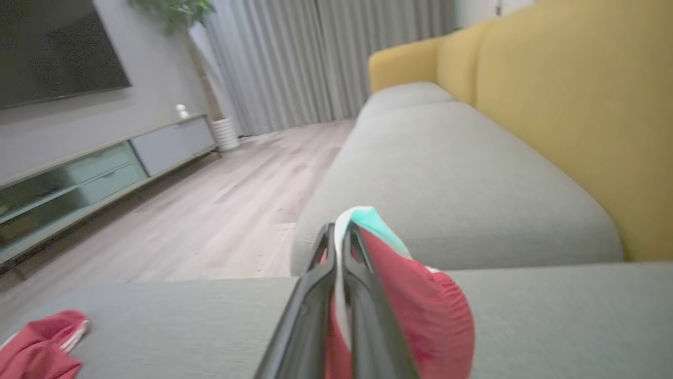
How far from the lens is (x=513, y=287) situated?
264 mm

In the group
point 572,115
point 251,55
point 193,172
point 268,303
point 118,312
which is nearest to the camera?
point 268,303

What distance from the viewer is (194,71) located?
2.99 meters

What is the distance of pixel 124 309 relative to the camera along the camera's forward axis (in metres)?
0.36

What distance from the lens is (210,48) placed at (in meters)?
3.28

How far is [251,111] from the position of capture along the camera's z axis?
359.9 cm

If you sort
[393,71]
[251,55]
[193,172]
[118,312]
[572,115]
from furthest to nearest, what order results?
[251,55] → [193,172] → [393,71] → [572,115] → [118,312]

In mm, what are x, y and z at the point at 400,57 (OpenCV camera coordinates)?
(554, -1326, 2226)

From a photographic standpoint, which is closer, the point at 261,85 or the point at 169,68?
the point at 169,68

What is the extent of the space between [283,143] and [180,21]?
1.60m

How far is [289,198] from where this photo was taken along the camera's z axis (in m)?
1.50

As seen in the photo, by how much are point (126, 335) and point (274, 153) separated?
2.35 metres

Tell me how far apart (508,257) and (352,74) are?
3265 millimetres

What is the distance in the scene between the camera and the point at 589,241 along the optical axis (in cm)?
36.9

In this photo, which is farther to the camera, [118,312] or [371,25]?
[371,25]

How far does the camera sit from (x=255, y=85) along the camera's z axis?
3.42 meters

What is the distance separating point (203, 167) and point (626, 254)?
2973 millimetres

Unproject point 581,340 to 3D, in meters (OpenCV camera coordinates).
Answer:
(0.196, 0.104, 0.198)

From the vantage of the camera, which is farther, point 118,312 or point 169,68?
point 169,68

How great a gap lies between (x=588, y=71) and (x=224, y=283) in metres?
0.72

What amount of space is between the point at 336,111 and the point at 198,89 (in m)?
1.67

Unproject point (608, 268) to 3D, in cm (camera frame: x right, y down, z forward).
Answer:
(29.5, 6.3, 27.0)

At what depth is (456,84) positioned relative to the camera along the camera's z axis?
1462 millimetres
